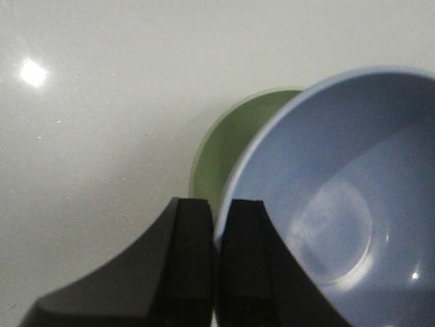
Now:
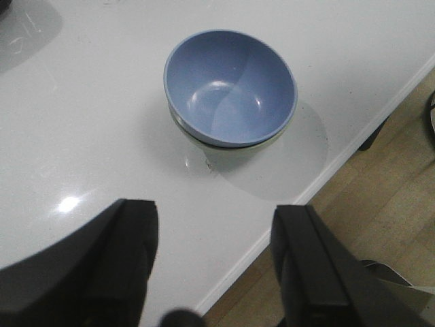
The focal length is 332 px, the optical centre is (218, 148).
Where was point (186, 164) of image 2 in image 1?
hidden
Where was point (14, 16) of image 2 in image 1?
out of view
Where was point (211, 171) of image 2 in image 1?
hidden
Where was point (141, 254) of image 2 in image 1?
on the gripper
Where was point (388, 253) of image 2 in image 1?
hidden
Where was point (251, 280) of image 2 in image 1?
hidden
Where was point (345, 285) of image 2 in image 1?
on the gripper
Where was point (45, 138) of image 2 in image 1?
out of view
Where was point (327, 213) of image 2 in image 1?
hidden
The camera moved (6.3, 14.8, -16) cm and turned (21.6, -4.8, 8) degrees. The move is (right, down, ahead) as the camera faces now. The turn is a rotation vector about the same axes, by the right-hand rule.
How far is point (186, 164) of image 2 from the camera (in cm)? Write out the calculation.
Same point in image 1: hidden, so can't triangulate
Estimated depth ≈ 36.9 cm
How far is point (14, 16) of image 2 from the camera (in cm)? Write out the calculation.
Same point in image 1: out of view, so can't triangulate
Estimated depth ≈ 49.9 cm
